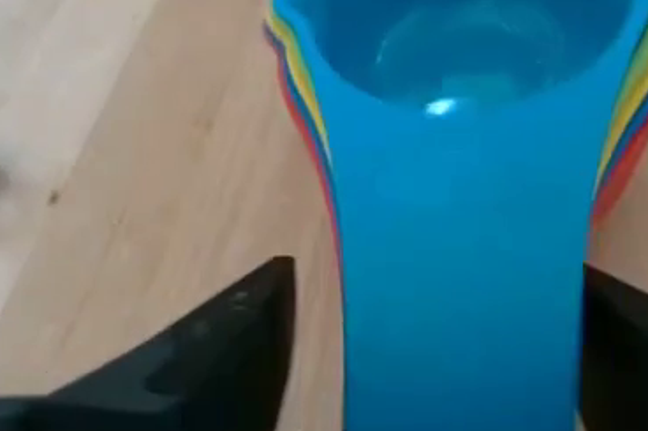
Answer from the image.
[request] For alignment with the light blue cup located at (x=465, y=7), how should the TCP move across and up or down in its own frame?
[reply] Right 0.014 meters, up 0.050 meters.
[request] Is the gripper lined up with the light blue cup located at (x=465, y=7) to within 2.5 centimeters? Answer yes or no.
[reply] no
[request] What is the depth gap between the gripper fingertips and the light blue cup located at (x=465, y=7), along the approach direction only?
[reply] About 0.044 meters.
